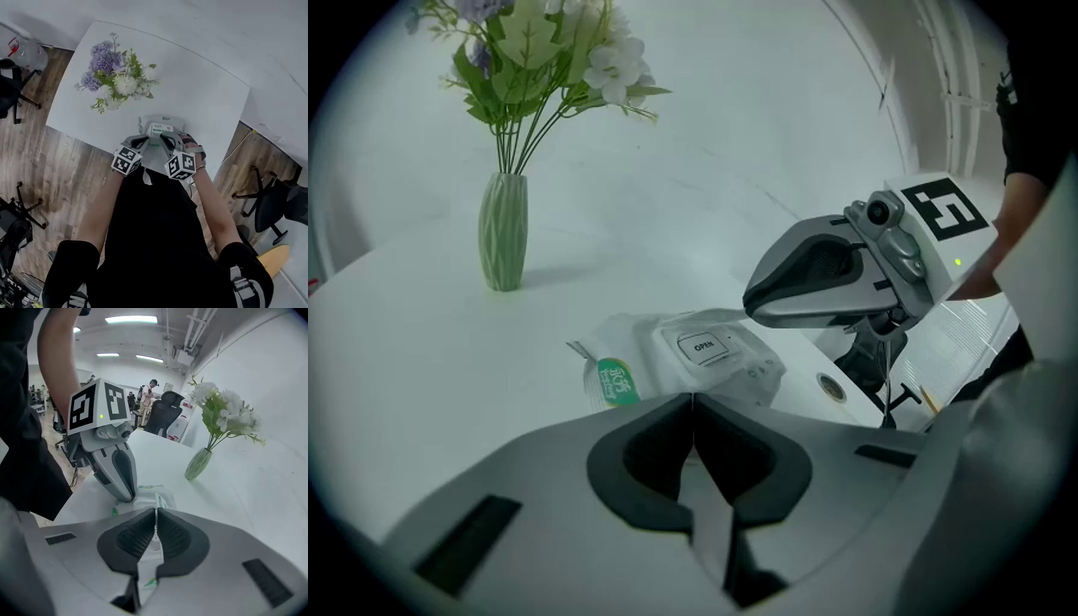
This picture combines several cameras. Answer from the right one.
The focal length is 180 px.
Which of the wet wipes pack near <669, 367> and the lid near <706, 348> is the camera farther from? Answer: lid
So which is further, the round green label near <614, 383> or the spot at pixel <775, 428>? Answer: round green label near <614, 383>
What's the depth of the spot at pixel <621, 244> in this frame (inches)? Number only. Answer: 19.0
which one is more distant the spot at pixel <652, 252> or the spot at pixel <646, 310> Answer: spot at pixel <652, 252>
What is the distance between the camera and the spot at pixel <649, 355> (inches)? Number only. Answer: 4.9
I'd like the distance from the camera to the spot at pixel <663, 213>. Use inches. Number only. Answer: 19.1
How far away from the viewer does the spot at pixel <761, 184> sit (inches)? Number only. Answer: 20.7
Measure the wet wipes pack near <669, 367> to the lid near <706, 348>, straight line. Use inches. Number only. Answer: 1.7
